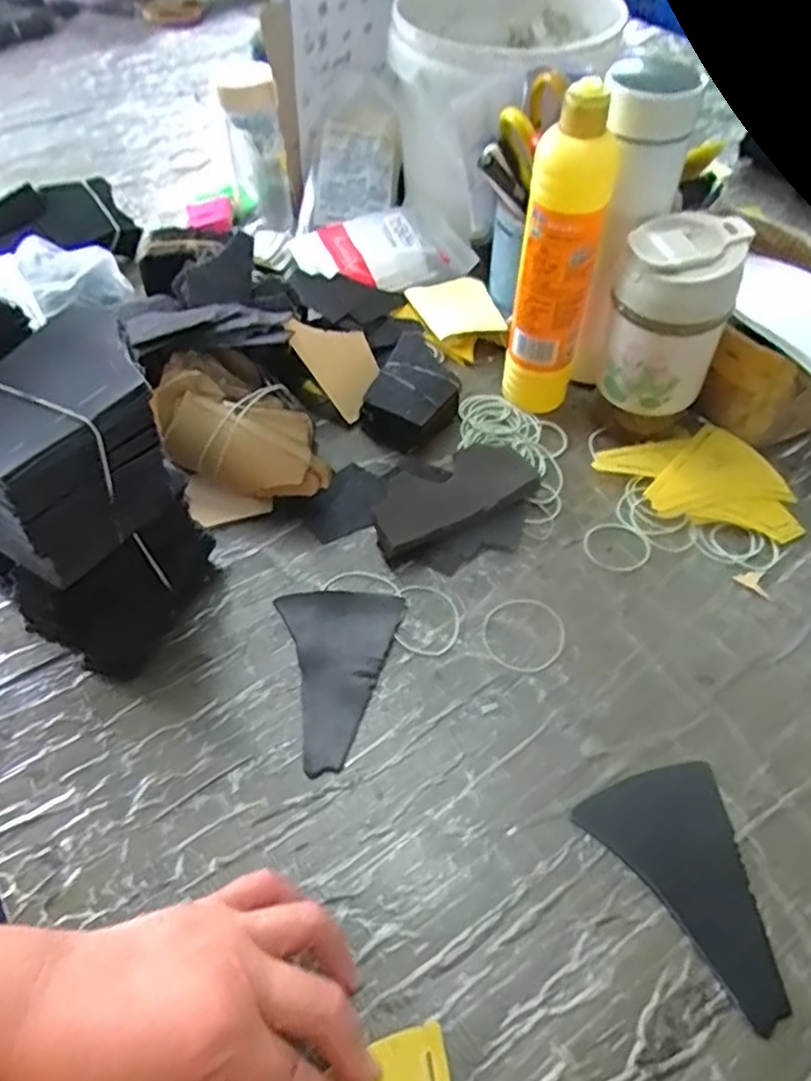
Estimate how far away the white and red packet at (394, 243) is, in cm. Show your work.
Opposite edges: (302, 271), (458, 235)
Physical span ≈ 16.0 cm
Apparent span = √((458 - 302)² + (271 - 235)²) = 160 px
Focal length ≈ 700 px
Depth = focal length × physical span / apparent span = 700 × 16.0 / 160 = 70.0 cm
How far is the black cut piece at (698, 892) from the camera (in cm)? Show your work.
Opposite edges: (598, 792), (790, 1014)
Physical span ≈ 15.6 cm
Apparent span = √((790 - 598)² + (1014 - 792)²) = 294 px
Depth = focal length × physical span / apparent span = 700 × 15.6 / 294 = 37.1 cm
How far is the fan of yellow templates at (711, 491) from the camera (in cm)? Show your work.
Opposite edges: (595, 454), (796, 500)
Physical span ≈ 15.7 cm
Apparent span = √((796 - 595)² + (500 - 454)²) = 206 px
Depth = focal length × physical span / apparent span = 700 × 15.7 / 206 = 53.3 cm
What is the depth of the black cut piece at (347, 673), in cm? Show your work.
Opposite edges: (337, 590), (337, 773)
Physical span ≈ 11.6 cm
Apparent span = 773 - 590 = 183 px
Depth = focal length × physical span / apparent span = 700 × 11.6 / 183 = 44.4 cm
